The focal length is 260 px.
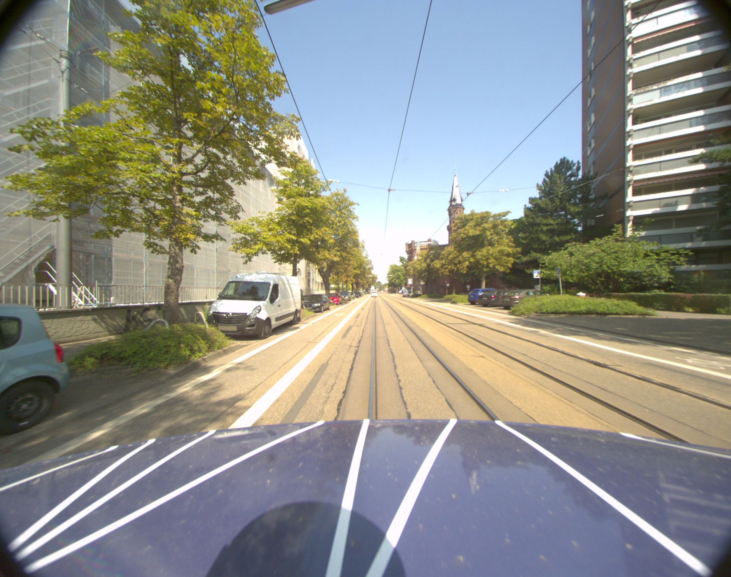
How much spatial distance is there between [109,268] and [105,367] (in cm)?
1519

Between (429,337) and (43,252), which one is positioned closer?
(429,337)

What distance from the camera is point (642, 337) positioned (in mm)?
9313

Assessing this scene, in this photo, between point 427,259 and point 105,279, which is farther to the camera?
point 427,259

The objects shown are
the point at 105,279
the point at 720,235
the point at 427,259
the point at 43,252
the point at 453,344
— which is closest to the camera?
the point at 453,344

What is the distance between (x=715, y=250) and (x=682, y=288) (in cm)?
518

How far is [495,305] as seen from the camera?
21.1 metres

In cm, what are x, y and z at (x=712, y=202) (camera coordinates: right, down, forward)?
(2236, -571, 1662)

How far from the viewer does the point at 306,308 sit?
1893 centimetres

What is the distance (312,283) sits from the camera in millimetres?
54278

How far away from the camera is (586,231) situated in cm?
2474

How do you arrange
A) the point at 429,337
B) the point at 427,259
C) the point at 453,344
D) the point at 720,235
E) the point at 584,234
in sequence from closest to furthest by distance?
the point at 453,344 < the point at 429,337 < the point at 720,235 < the point at 584,234 < the point at 427,259

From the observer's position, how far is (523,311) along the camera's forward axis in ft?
50.5

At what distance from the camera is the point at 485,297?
71.1 ft

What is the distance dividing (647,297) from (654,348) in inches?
449

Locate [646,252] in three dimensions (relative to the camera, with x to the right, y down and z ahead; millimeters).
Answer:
(18368, -2592, 16883)

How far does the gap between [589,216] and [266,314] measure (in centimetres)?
2968

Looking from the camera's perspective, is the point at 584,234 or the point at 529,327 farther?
the point at 584,234

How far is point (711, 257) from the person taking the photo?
19327 mm

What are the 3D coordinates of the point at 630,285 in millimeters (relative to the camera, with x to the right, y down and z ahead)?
(18895, -426, 18433)

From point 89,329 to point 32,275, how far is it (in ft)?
26.9

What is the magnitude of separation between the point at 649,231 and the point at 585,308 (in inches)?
582

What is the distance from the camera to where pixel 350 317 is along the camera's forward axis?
52.4 feet
